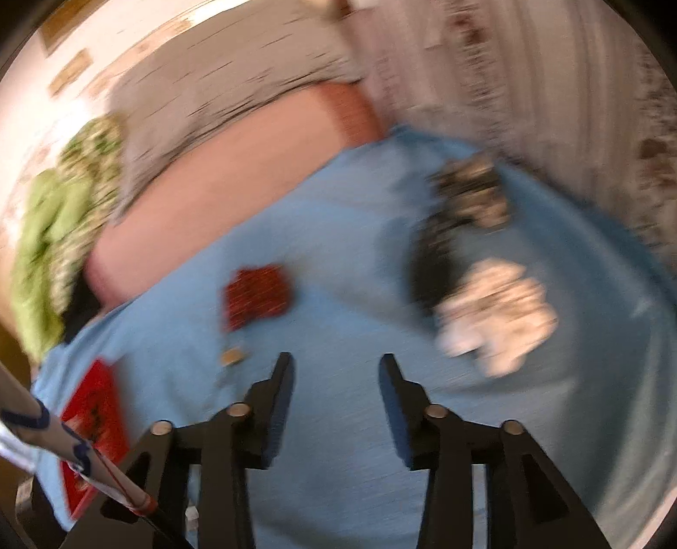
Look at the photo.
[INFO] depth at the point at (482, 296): 177 millimeters
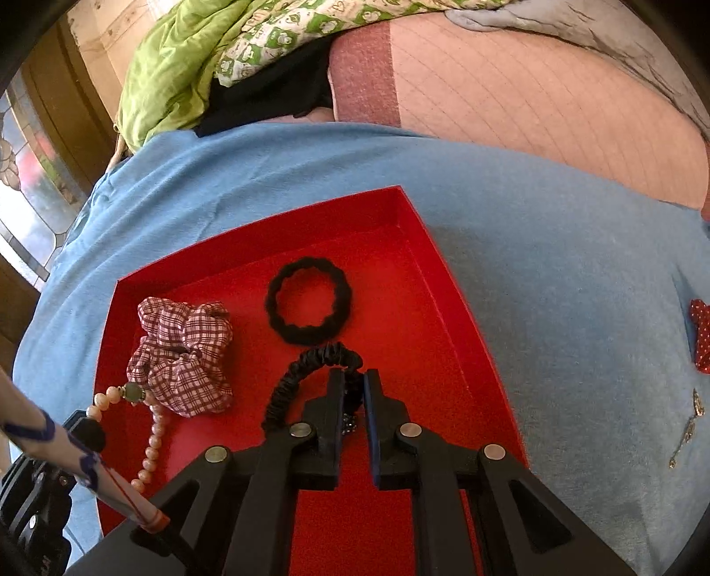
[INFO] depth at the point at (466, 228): 185 millimeters
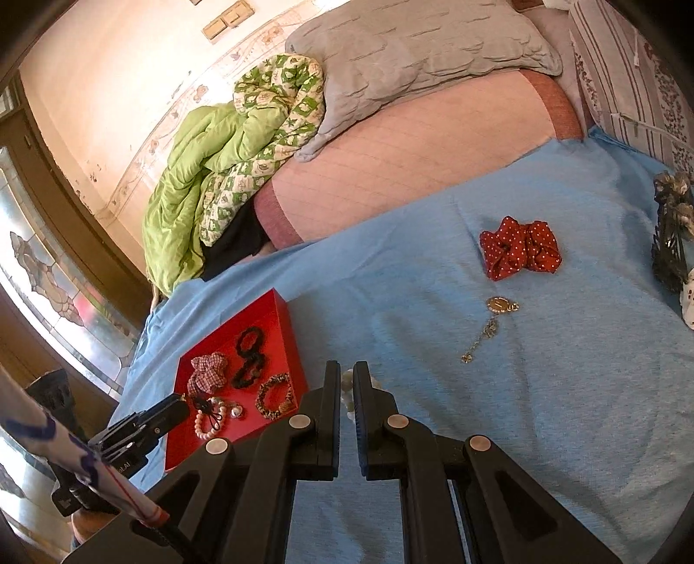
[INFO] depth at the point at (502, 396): 173 millimeters
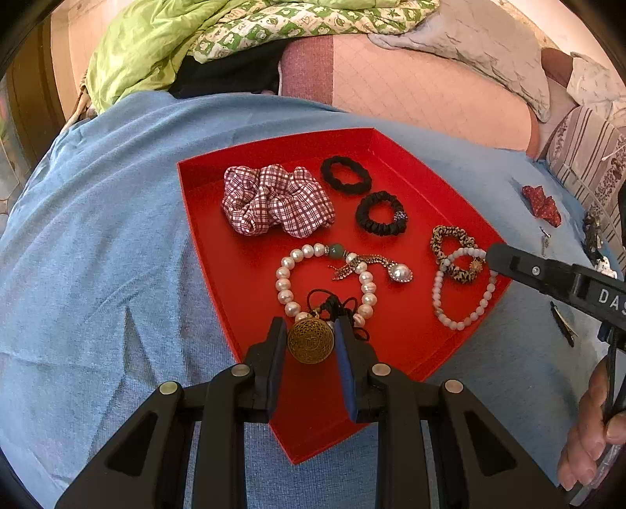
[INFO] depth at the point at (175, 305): 143 millimeters
